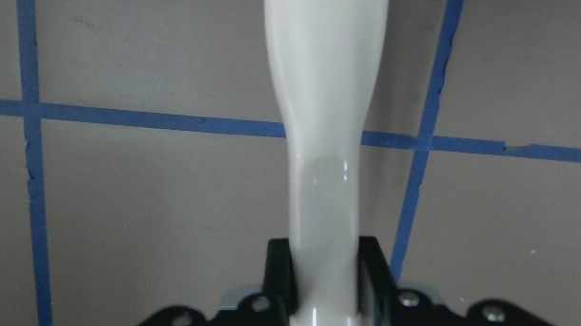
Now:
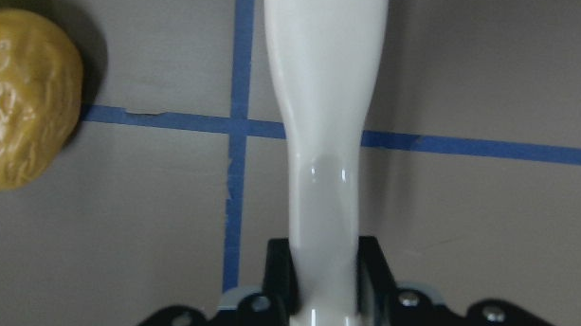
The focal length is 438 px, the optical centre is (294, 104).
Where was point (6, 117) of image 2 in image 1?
out of view
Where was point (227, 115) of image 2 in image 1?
[18, 98]
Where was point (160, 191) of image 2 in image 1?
out of view
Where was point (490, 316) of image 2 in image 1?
on the gripper
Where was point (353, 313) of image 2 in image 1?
moved
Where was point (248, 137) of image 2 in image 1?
[43, 121]
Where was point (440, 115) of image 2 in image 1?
[224, 98]
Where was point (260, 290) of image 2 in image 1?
on the gripper
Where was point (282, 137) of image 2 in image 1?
[76, 120]
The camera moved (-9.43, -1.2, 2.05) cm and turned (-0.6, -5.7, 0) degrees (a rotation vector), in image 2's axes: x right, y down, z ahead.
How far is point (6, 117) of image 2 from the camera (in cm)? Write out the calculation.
Same point in image 1: out of view, so can't triangulate
Depth by eye ≈ 20.3 cm
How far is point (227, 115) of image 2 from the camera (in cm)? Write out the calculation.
Same point in image 1: (18, 98)
Lens distortion: small
Corrected for the turn = (18, 98) rotated by (0.6, 5.7, 0) degrees = (75, 94)
Disparity in x = 75 - 227 = -152 px
Pixels from centre = 75 - 294 = -219 px
Depth = (focal length * move right - pixels from centre * move ahead) / disparity = (438 * (-9.43) - (-219) * 2.05) / (-152) = (-4130.34 - (-448.95)) / (-152) = -3681.39 / (-152) = 24.2 cm
